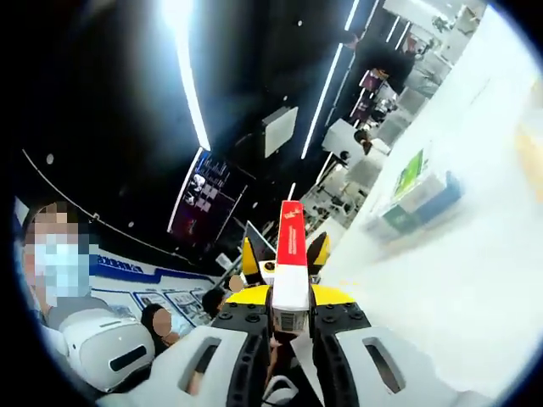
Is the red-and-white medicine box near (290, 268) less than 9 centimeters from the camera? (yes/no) no
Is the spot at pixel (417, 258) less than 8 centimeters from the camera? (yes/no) no
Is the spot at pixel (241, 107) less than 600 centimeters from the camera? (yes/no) yes
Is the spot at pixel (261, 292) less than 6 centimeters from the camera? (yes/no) no
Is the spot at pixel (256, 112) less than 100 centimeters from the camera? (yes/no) no
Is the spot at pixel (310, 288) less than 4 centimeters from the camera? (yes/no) no
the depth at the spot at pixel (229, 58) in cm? 160.5
